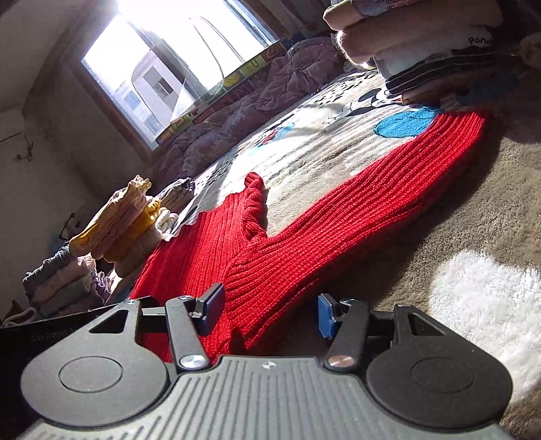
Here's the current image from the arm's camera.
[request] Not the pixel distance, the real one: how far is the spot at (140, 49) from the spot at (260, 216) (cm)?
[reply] 213.3 cm
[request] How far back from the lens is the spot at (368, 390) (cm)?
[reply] 4.5 cm
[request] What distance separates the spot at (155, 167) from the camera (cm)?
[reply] 192.7 cm
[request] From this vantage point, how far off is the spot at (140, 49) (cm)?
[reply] 148.5 cm
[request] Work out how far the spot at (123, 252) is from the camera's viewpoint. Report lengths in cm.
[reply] 60.1 cm
